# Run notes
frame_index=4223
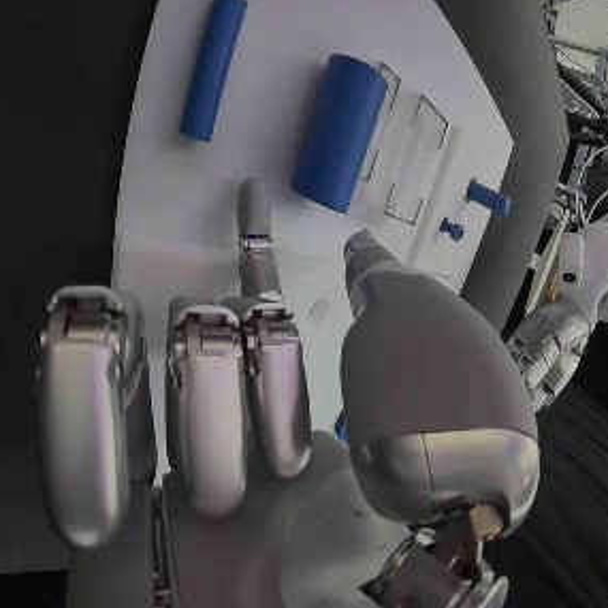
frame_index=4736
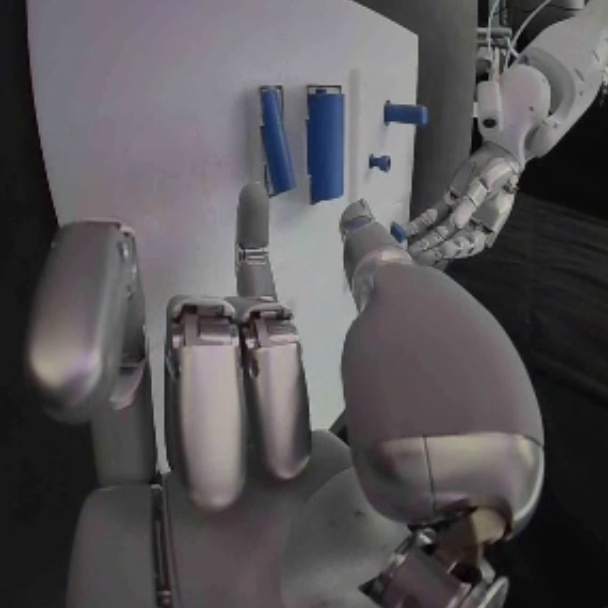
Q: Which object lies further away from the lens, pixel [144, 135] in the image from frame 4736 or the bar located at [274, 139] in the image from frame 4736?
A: bar located at [274, 139] in the image from frame 4736
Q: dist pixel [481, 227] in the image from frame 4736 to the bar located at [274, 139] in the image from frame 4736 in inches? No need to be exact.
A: 10
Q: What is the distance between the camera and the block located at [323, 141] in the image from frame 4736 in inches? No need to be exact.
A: 7
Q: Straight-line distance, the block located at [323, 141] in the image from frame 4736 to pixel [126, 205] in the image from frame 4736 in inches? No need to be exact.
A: 5
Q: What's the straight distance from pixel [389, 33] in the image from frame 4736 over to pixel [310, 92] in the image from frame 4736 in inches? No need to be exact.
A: 6
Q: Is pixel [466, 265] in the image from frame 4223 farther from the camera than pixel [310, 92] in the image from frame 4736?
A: Yes
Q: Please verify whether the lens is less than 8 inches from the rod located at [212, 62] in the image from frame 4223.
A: Yes
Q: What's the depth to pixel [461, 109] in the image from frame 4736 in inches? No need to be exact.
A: 19
